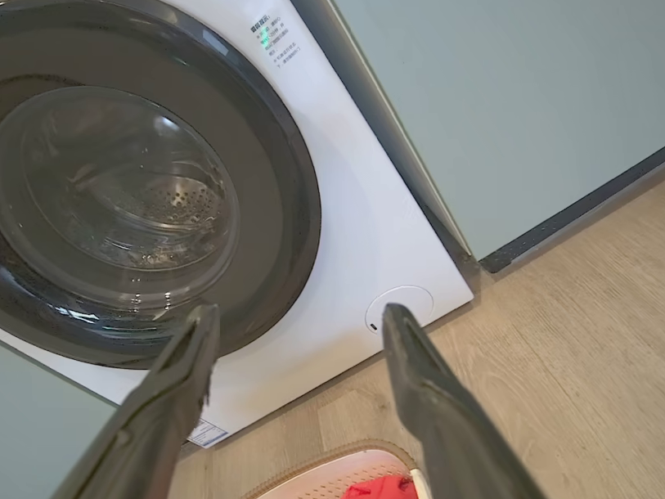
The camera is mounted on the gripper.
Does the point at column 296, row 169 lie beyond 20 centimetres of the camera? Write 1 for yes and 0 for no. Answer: 1
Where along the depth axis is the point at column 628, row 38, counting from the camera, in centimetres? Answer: 52.2 centimetres
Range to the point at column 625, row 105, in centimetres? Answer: 56.9 centimetres
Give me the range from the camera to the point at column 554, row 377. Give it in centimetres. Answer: 56.9 centimetres
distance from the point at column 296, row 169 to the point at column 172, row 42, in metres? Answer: 0.180 metres
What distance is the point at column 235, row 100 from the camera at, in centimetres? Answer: 42.0 centimetres
